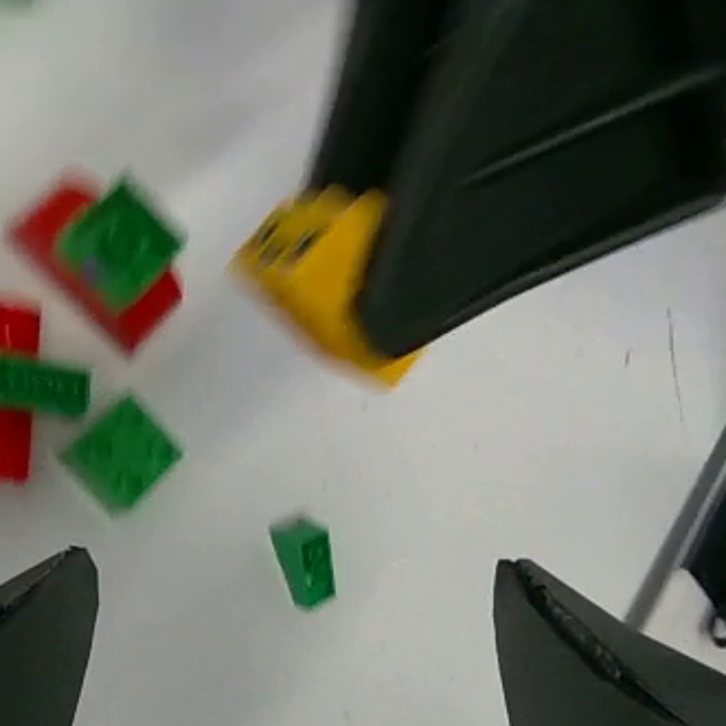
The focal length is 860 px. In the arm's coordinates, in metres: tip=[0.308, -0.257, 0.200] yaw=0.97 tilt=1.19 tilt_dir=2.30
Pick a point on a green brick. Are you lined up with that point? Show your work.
Green brick: at (121, 455)
Where the gripper would land if lowered straight down: (39, 625)
Error right in the image ≈ 0.021 m
Error up in the image ≈ 0.063 m
Image right, in the arm's axes = (cos(yaw), sin(yaw)) = (cos(0.97), sin(0.97)) = (0.565, 0.825)
Image up, in the arm's axes = (-sin(yaw), cos(yaw)) = (-0.825, 0.565)
Move = error right × image right + error up × image up = 0.021 × (0.565, 0.825) + 0.063 × (-0.825, 0.565) = (-0.040, 0.053) m
Target = tip + move = (0.308, -0.257) + (-0.040, 0.053) = (0.268, -0.204) m
Length of the move = √((-0.040)² + 0.053²) = 0.066 m
Lined up (within 0.02 m)? 0.066 ≥ 0.02, so no
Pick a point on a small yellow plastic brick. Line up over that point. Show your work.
Small yellow plastic brick: at (308, 257)
Where the gripper would land if lowered straight down: (39, 625)
Error right in the image ≈ 0.002 m
Error up in the image ≈ 0.061 m
Image right, in the arm's axes = (cos(yaw), sin(yaw)) = (cos(0.97), sin(0.97)) = (0.565, 0.825)
Image up, in the arm's axes = (-sin(yaw), cos(yaw)) = (-0.825, 0.565)
Move = error right × image right + error up × image up = 0.002 × (0.565, 0.825) + 0.061 × (-0.825, 0.565) = (-0.049, 0.036) m
Target = tip + move = (0.308, -0.257) + (-0.049, 0.036) = (0.259, -0.221) m
Length of the move = √((-0.049)² + 0.036²) = 0.061 m
Lined up before the move (within 0.02 m)? 0.061 ≥ 0.02, so no
